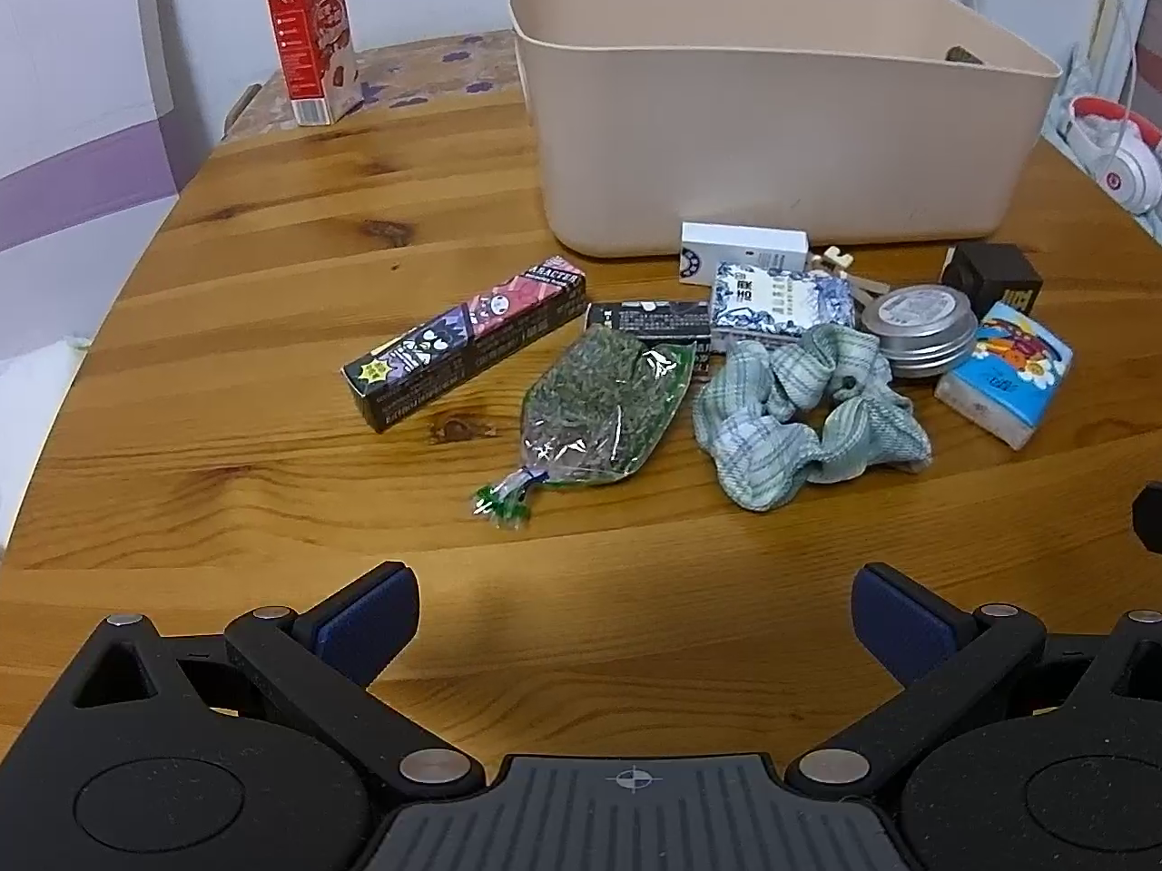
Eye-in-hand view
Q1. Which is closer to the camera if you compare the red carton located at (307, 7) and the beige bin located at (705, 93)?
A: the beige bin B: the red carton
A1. A

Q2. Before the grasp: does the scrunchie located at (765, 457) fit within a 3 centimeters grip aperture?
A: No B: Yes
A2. A

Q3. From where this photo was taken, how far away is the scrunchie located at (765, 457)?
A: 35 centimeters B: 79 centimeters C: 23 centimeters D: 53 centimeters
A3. C

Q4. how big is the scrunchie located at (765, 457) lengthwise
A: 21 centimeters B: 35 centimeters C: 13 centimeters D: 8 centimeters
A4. D

